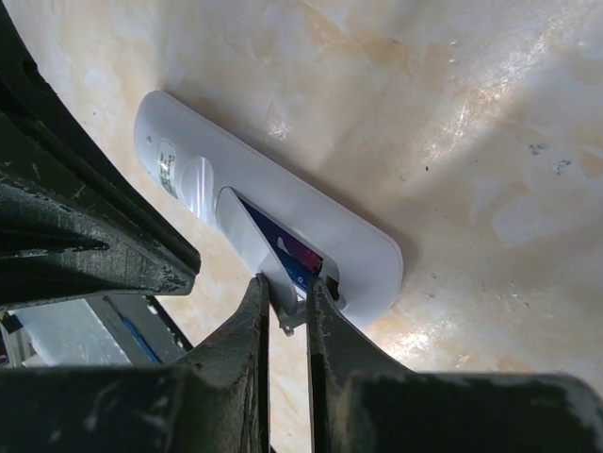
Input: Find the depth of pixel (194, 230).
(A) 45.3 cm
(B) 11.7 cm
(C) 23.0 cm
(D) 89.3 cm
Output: (C)
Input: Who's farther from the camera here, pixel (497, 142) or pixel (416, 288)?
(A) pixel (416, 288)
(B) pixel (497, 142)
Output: (A)
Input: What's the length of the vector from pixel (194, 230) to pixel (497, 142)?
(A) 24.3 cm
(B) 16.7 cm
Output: (B)
